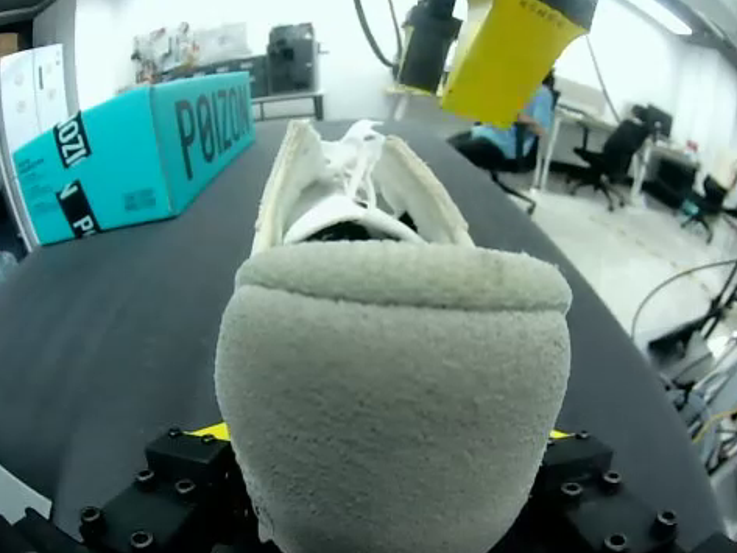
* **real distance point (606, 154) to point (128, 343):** 336.3 cm
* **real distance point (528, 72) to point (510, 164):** 210.8 cm
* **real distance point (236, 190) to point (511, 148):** 190.6 cm
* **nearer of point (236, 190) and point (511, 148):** Point (236, 190)
